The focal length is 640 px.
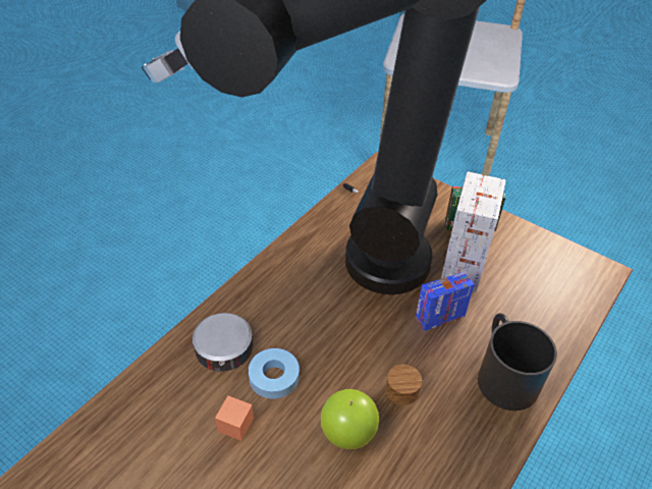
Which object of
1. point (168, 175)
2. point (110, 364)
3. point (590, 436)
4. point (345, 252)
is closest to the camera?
point (345, 252)

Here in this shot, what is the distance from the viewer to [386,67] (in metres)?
2.082

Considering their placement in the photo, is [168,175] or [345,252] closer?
[345,252]

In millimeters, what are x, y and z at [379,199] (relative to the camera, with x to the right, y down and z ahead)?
(77, -66, 923)

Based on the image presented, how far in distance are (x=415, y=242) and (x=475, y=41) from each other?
1.506 metres

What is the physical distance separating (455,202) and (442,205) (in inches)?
3.73

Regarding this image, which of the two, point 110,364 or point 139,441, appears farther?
point 110,364

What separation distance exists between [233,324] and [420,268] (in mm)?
308

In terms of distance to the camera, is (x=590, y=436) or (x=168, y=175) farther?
(x=168, y=175)

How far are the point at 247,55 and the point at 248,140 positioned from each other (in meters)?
1.933

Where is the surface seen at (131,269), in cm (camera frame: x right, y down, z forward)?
(-62.4, 8.0, 205.0)

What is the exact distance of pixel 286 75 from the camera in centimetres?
289.0

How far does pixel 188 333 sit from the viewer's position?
961 mm

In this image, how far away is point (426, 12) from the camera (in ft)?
2.273

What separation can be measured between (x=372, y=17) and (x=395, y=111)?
0.527 feet

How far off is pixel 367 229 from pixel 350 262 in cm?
9.5

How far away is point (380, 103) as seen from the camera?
2.750 meters

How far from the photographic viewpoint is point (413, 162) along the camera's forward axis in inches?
33.87

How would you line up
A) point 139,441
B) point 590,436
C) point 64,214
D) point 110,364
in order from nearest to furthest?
1. point 139,441
2. point 590,436
3. point 110,364
4. point 64,214

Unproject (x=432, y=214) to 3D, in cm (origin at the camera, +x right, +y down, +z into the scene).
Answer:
(19.3, -5.5, 115.8)

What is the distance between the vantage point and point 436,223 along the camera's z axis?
1.141 metres

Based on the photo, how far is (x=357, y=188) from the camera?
120.3cm

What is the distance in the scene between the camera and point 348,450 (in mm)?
835
